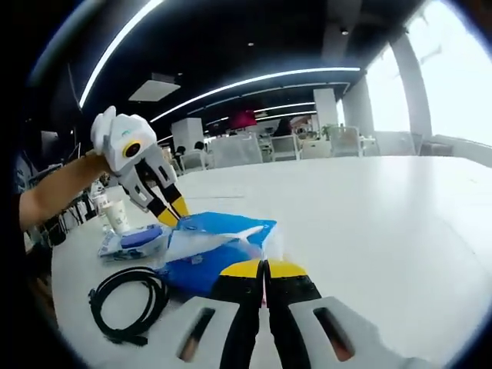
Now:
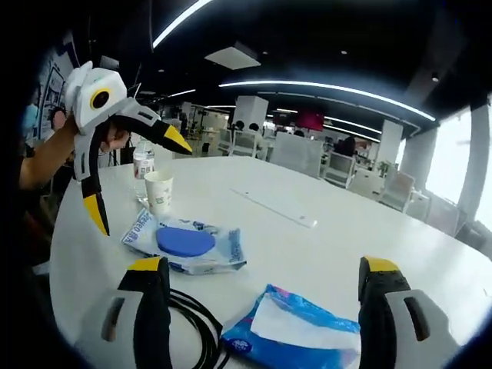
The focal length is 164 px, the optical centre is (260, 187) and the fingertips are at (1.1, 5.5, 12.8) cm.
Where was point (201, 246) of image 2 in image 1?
[150, 236]
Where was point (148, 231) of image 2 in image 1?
[115, 243]
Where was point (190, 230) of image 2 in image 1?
[143, 231]
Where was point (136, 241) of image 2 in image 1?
[107, 251]
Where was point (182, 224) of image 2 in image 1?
[138, 230]
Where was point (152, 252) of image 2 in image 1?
[117, 250]
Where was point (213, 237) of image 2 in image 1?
[160, 229]
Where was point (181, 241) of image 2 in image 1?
[136, 238]
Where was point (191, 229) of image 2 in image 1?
[144, 230]
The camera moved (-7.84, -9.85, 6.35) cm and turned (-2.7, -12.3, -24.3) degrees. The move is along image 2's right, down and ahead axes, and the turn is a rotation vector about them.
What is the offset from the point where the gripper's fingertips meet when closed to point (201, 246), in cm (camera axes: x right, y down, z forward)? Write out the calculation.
Match in image 1: (150, 236)
Lens distortion: too large to triangulate
Estimated depth ≈ 24.4 cm
Right of the camera ≈ -9.7 cm
Down from the camera ≈ 9.7 cm
From the fingertips = (right, down, depth) - fingertips = (-9.7, 9.7, 24.4) - (1.1, 5.5, 12.8) = (-10.8, 4.2, 11.6) cm
Between the fingers? no
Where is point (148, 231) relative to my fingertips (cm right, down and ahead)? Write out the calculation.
Match in image 1: (115, 243)
Lens distortion: too large to triangulate
Estimated depth ≈ 23.3 cm
Right of the camera ≈ -19.8 cm
Down from the camera ≈ 7.9 cm
From the fingertips = (right, down, depth) - fingertips = (-19.8, 7.9, 23.3) - (1.1, 5.5, 12.8) = (-20.9, 2.4, 10.5) cm
Between the fingers? no
